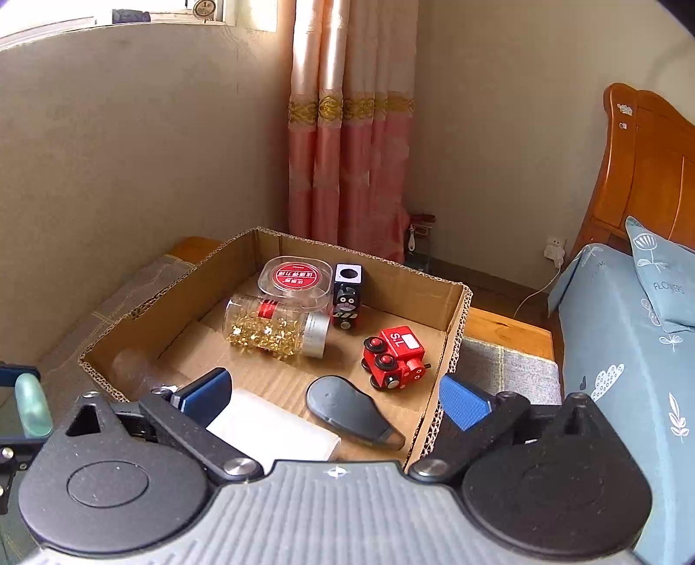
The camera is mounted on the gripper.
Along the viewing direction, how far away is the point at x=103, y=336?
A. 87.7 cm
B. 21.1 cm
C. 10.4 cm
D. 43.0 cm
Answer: B
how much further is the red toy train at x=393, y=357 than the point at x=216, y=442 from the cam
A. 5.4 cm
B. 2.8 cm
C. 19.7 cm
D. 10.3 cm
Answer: C
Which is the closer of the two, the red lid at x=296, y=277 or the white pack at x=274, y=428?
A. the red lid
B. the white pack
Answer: B
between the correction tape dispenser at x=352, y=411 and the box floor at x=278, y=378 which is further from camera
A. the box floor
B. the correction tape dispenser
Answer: A
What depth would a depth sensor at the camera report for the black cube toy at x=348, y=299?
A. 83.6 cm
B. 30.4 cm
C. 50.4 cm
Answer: B
